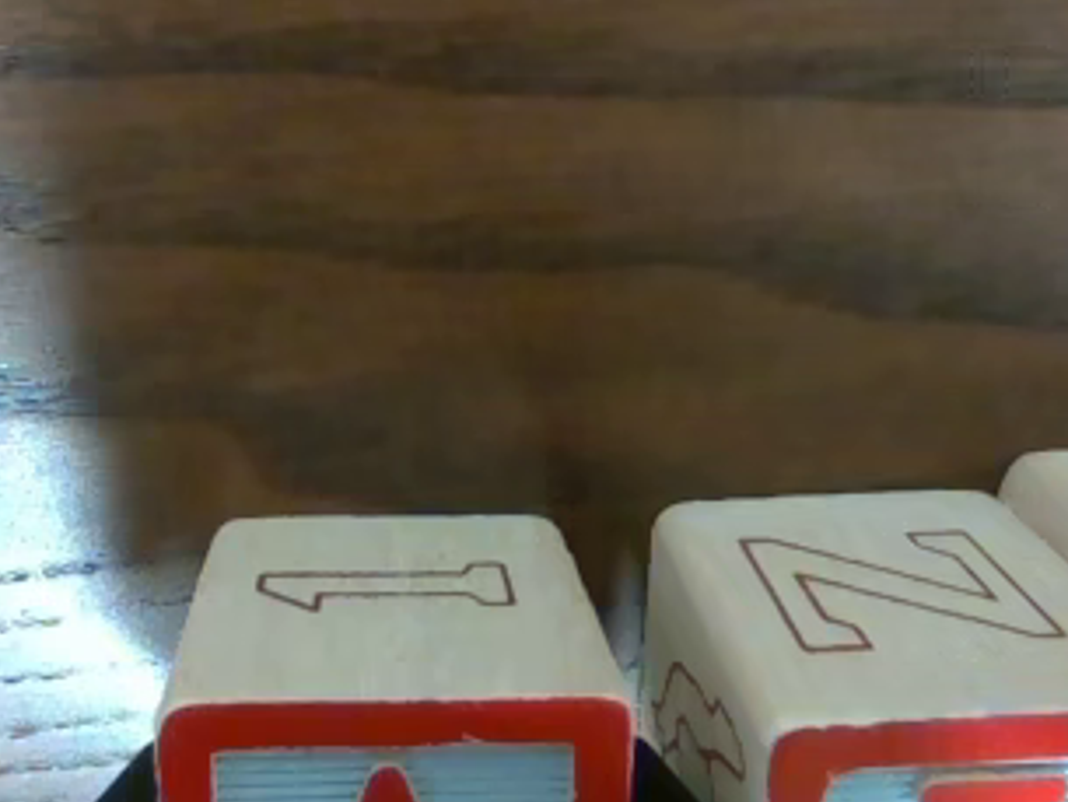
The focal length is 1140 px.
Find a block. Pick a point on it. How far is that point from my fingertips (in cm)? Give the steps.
Where the fingertips would meet: pixel (375, 800), depth ~ 9.5 cm
Block: pixel (397, 709), depth ~ 7.1 cm
Forward = object depth - fingertip depth = 7.1 - 9.5 = -2.4 cm
Right of the fingertips ~ 0.2 cm
Down from the fingertips ~ -1.4 cm
Straight-line distance = sqrt(forward**2 + right**2 + down**2) = sqrt((-2.4)**2 + 0.2**2 + (-1.4)**2) = 2.8 cm
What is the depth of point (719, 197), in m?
0.09
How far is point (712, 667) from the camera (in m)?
0.08
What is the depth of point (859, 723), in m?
0.07
